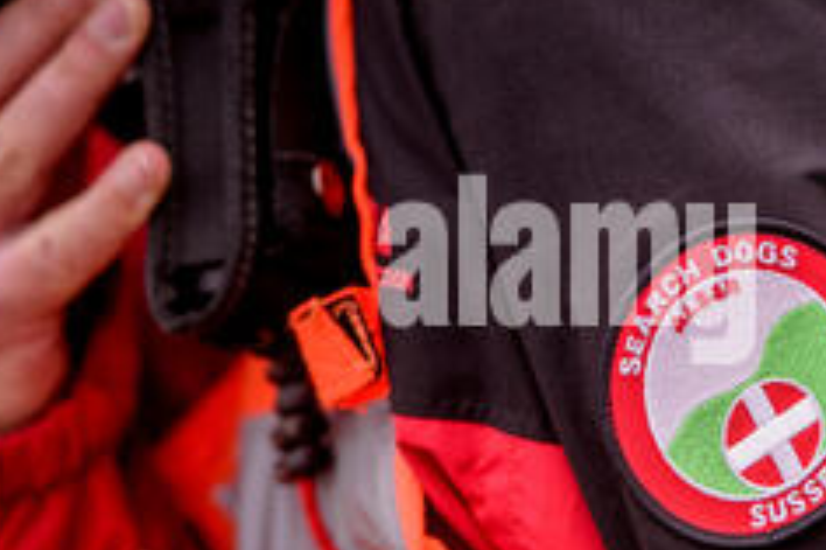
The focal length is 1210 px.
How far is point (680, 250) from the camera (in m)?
0.341
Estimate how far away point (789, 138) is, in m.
0.338
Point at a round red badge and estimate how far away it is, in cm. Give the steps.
Location: (750, 387)
Opposite edges: (712, 541), (792, 232)
Size in pixels = √((792 - 712)² + (541 - 232)²) = 319 px
Real size ≈ 8.8 cm
Depth = focal length × real size / size in pixels = 1210 × 8.8 / 319 = 33.4 cm
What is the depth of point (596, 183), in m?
0.354
